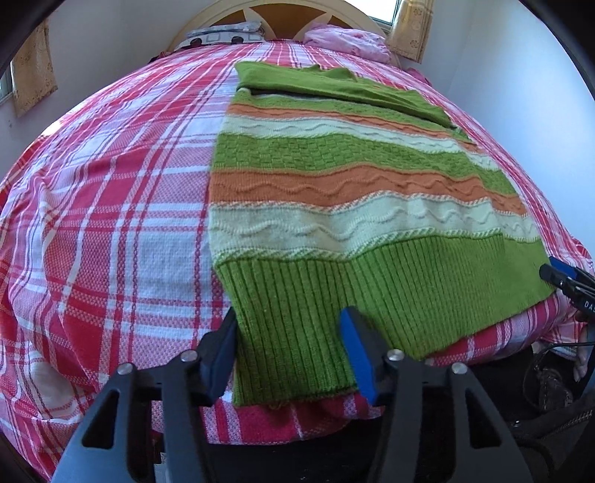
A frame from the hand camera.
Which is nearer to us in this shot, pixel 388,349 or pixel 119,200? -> pixel 388,349
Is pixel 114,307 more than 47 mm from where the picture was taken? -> yes
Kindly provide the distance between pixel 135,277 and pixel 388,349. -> 143 mm
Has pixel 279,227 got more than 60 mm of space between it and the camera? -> yes
